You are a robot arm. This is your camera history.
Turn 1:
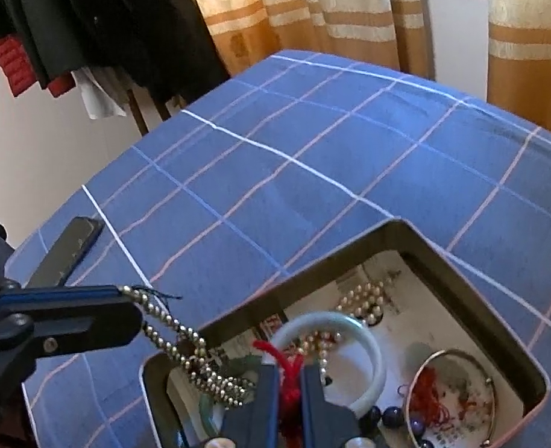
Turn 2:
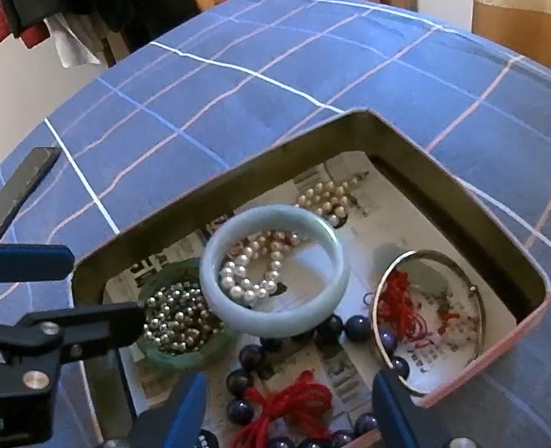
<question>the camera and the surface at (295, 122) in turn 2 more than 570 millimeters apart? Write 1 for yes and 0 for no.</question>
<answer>0</answer>
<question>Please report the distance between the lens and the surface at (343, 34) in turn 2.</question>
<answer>The depth is 350 millimeters.</answer>
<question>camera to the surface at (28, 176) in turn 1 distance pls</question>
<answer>Depth: 1220 millimeters.</answer>
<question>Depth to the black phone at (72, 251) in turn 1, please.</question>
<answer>384 millimeters, roughly.</answer>
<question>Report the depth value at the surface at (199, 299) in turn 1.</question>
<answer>288 millimeters.</answer>
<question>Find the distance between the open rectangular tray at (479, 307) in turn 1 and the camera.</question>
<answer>181 millimeters from the camera.</answer>
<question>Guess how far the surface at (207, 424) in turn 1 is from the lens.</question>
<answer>It's about 213 millimeters away.</answer>
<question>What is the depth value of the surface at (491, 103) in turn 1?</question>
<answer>I'd estimate 620 millimeters.</answer>
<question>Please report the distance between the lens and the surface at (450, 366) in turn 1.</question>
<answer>The camera is 193 millimeters from the surface at (450, 366) in turn 1.</answer>
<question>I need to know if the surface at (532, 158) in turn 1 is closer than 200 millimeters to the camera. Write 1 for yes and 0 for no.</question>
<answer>0</answer>
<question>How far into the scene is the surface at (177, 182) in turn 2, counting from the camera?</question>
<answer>The depth is 268 millimeters.</answer>
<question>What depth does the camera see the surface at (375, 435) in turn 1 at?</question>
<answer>184 millimeters, roughly.</answer>
